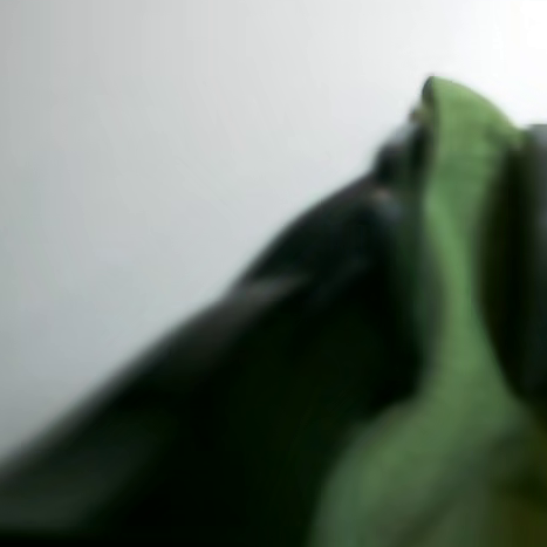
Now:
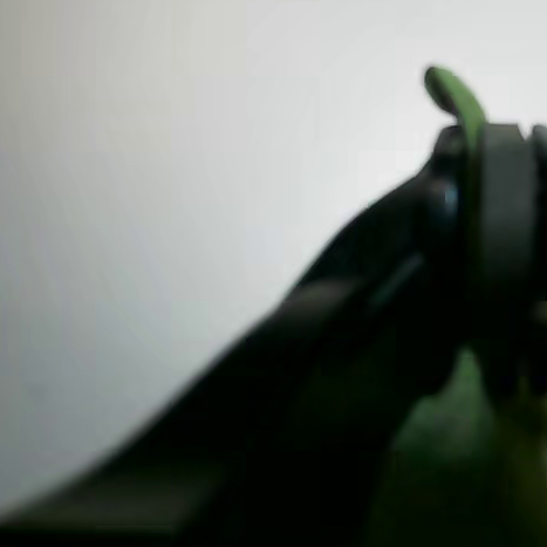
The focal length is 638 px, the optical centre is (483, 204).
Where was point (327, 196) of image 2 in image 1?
out of view
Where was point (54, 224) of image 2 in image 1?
out of view
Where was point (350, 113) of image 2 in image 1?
out of view
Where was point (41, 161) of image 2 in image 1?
out of view
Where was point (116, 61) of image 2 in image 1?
out of view
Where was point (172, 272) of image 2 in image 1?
out of view
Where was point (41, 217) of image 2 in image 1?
out of view
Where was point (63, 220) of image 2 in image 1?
out of view
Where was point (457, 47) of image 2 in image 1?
out of view
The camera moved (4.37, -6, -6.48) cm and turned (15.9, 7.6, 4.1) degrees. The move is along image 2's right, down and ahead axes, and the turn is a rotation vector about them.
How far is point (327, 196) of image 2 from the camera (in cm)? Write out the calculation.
Same point in image 1: out of view, so can't triangulate
Depth ≈ 21.9 cm
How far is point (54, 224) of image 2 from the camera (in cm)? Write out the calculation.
Same point in image 1: out of view, so can't triangulate
Depth ≈ 19.9 cm
